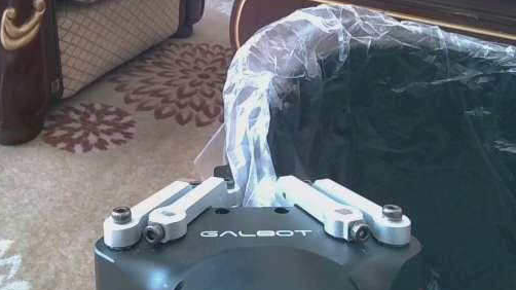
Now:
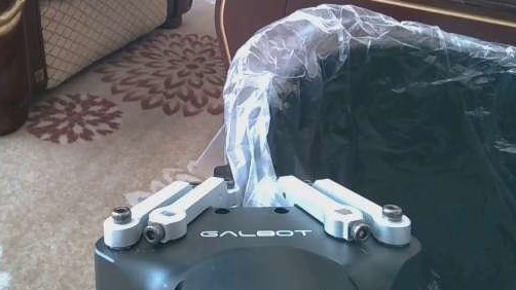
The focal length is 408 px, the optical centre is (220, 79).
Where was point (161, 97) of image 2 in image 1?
[174, 106]
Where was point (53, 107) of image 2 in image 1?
[68, 116]
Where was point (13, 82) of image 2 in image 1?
[31, 92]
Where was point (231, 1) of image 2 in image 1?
[246, 15]
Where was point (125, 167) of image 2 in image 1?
[140, 176]
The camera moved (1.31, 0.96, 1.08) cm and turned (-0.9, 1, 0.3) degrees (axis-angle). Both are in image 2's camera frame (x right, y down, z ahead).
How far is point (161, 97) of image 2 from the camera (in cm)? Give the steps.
In image 1: (174, 106)
Lens distortion: small
Without the rotation = (174, 106) rotated by (0.9, -1, -0.3) degrees = (167, 100)
Shift in x = 167 - 161 = 6 px, too small to triangulate
Depth ≈ 111.4 cm
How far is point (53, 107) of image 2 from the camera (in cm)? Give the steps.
In image 1: (68, 116)
Lens distortion: small
Without the rotation = (68, 116) rotated by (0.9, -1, -0.3) degrees = (60, 111)
Shift in x = 60 - 53 = 7 px, too small to triangulate
Depth ≈ 100.6 cm
